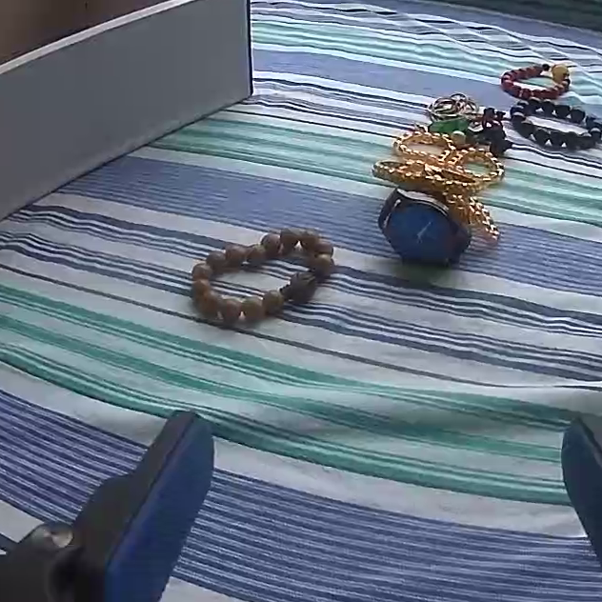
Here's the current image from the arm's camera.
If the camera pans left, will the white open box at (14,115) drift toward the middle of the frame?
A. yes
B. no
A. yes
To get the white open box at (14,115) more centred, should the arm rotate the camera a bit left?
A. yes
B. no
A. yes
